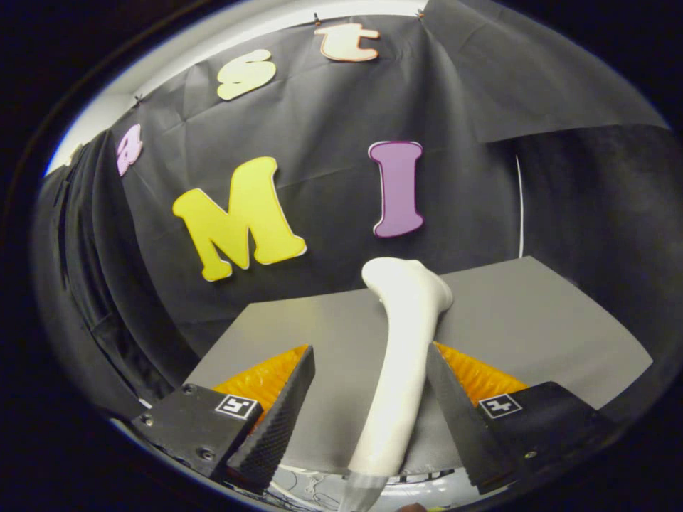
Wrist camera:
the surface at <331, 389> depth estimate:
18.2 cm
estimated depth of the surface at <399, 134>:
49.6 cm
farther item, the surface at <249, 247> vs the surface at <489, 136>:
the surface at <249, 247>
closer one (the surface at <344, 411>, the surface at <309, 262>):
the surface at <344, 411>
